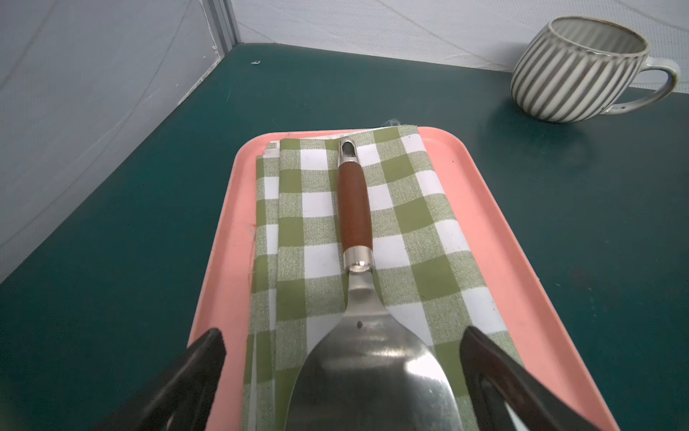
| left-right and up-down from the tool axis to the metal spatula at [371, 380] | 14 mm to the right and 33 mm down |
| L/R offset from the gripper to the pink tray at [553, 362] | 125 mm to the right |
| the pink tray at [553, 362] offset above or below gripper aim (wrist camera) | 52 mm down |
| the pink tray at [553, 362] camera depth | 141 mm |
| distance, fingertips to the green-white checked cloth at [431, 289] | 82 mm |
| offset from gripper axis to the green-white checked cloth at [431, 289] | 58 mm to the right and 25 mm down |
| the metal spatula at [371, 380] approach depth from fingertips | 6 mm |
